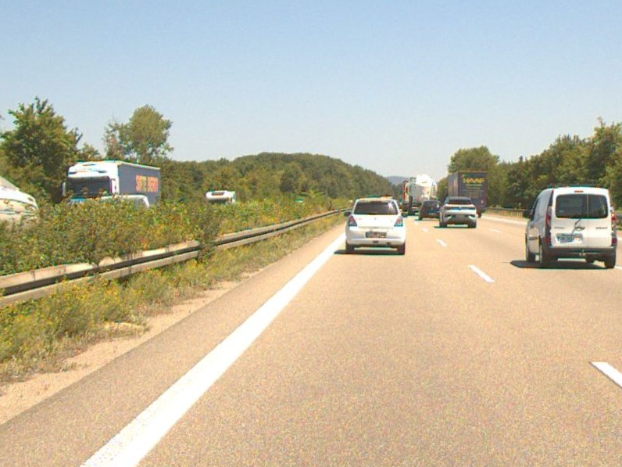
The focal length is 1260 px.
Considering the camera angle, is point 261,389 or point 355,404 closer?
point 355,404

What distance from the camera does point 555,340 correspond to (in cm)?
1385

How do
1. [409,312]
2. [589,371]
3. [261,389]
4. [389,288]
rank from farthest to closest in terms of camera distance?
1. [389,288]
2. [409,312]
3. [589,371]
4. [261,389]

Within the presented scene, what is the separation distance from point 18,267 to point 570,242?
16.5m

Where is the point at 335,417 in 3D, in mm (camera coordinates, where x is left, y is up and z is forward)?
(-180, -1243, 9027)

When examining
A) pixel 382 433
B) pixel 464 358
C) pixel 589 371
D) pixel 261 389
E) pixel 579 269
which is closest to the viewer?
pixel 382 433

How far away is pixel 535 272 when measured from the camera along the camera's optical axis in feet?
88.0

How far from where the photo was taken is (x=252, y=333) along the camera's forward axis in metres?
14.5

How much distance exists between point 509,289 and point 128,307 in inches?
336

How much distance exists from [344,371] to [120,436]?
3.44m

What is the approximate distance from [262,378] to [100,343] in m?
3.36

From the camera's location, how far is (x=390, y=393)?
10065 millimetres

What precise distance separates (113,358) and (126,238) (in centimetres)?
508

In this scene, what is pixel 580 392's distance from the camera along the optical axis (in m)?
10.0

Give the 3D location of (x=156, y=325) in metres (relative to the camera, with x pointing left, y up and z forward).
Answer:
(1.83, -1.04, 15.33)

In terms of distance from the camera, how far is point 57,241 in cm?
1473

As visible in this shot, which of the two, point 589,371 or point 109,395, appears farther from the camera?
point 589,371

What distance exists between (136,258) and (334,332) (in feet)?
14.2

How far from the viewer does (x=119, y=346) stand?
13.2 metres

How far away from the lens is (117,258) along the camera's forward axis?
55.8 ft

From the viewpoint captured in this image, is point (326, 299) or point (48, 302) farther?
point (326, 299)

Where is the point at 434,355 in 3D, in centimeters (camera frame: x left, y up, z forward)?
(-123, -115, 1246)

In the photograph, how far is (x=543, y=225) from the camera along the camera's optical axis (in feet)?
96.2
